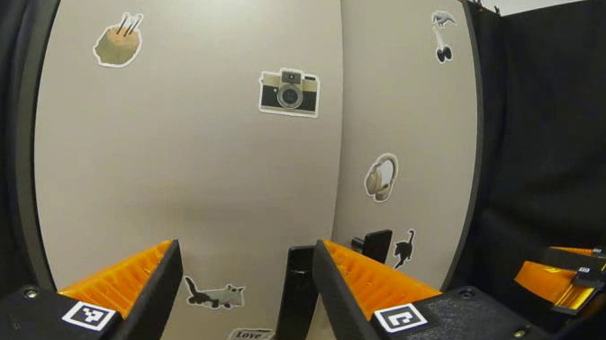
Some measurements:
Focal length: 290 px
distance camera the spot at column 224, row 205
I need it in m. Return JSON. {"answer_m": 0.213}
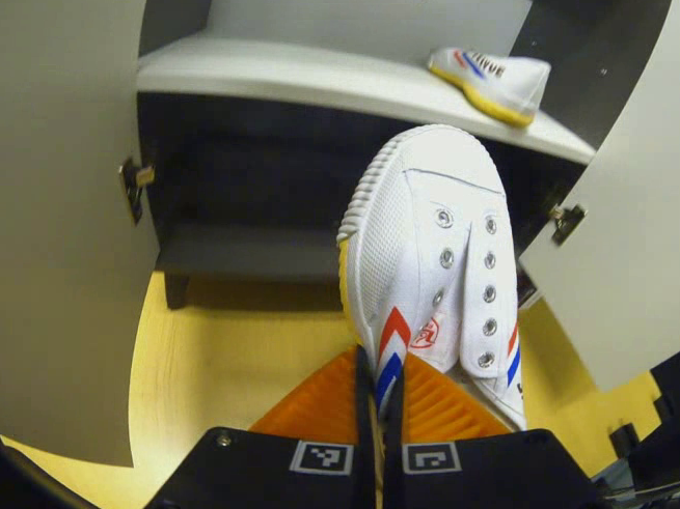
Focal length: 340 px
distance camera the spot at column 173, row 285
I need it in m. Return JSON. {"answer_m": 0.374}
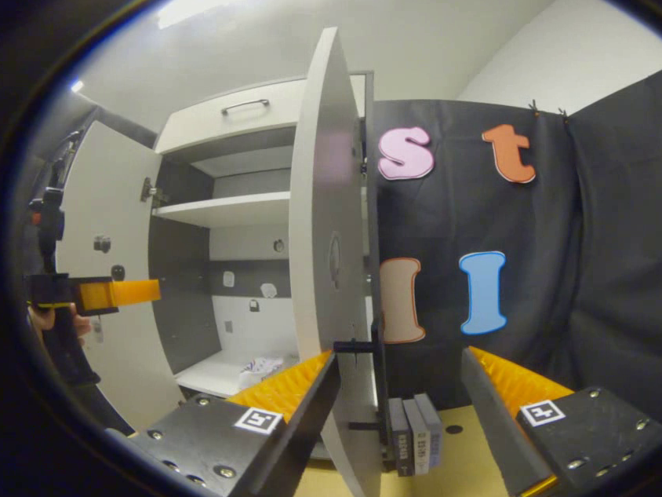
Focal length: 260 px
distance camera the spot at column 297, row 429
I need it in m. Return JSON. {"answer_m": 0.072}
